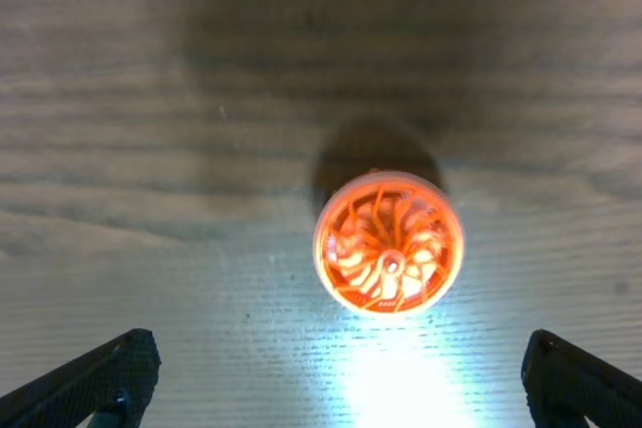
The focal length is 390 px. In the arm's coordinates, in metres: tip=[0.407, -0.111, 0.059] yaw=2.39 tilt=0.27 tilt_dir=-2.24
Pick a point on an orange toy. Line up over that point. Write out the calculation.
Orange toy: pixel (390, 245)
Going straight down, the gripper lands at: (333, 290)
Gap right in the image ≈ 0.019 m
Gap up in the image ≈ 0.018 m
Image right, in the arm's axes = (cos(yaw), sin(yaw)) = (cos(2.39), sin(2.39)) = (-0.731, 0.683)
Image up, in the arm's axes = (-sin(yaw), cos(yaw)) = (-0.683, -0.731)
Move = gap right × image right + gap up × image up = 0.019 × (-0.731, 0.683) + 0.018 × (-0.683, -0.731) = (-0.026, 0.000) m
Goal = tip + move = (0.407, -0.111) + (-0.026, 0.000) = (0.381, -0.111) m
Distance to move = √((-0.026)² + 0.000²) = 0.026 m
Lined up to begin with (within 0.02 m)? 0.026 ≥ 0.02, so no
